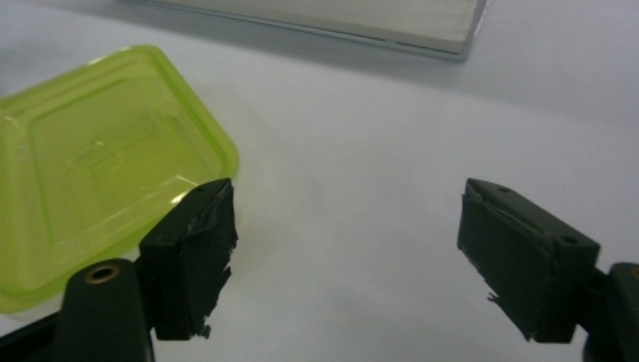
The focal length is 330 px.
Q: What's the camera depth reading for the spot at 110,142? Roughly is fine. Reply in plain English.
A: From where the picture was taken, the spot at 110,142 is about 0.23 m away.
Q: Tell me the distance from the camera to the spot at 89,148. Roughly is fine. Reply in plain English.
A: In camera coordinates, the spot at 89,148 has a depth of 0.23 m.
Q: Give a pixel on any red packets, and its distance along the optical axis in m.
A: The camera can't see the red packets from here.
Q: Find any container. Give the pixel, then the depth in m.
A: 98,165, 0.22 m
